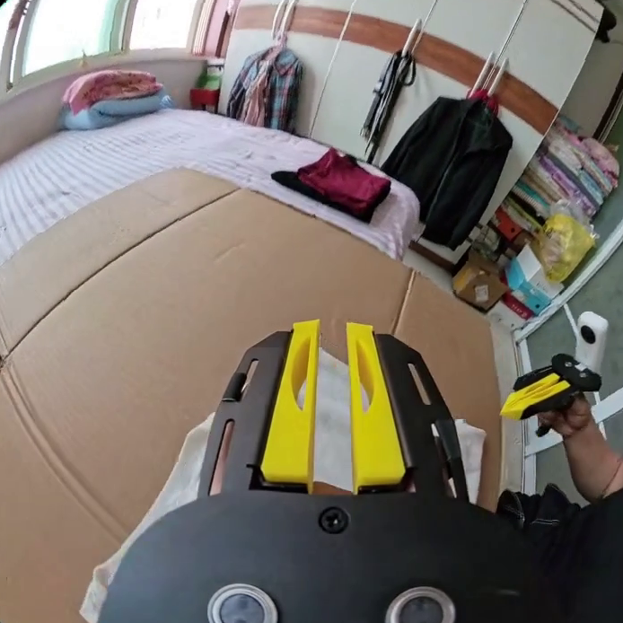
* **closer: the spot at pixel (344, 299) or the spot at pixel (157, 427):** The spot at pixel (157, 427).
* **the spot at pixel (153, 459) distance from viewpoint:** 278 millimeters.
* **estimated depth of the spot at pixel (319, 184):** 946 millimeters.
* **the spot at pixel (422, 259) depth estimate:** 2827 millimeters.
* **the spot at pixel (154, 266) distance from viewpoint:** 508 millimeters.
* **direct distance the spot at pixel (422, 259)–the spot at pixel (344, 299):** 2628 millimeters.
